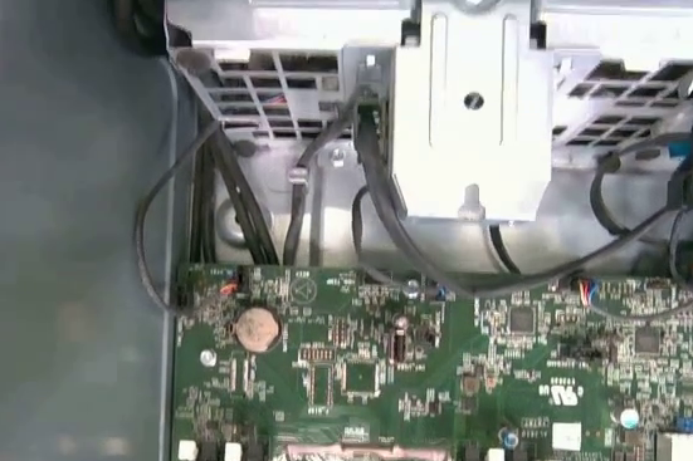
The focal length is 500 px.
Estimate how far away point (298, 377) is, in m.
0.234
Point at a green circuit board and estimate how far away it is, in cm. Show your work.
Location: (315, 358)
Edge pixels: (173, 412), (654, 443)
Apparent size = √((654 − 173)² + (443 − 412)²) = 482 px
Physical size ≈ 22.4 cm
Depth = focal length × physical size ÷ apparent size = 500 × 22.4 ÷ 482 = 23.2 cm
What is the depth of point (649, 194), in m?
0.244
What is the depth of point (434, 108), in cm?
15.2
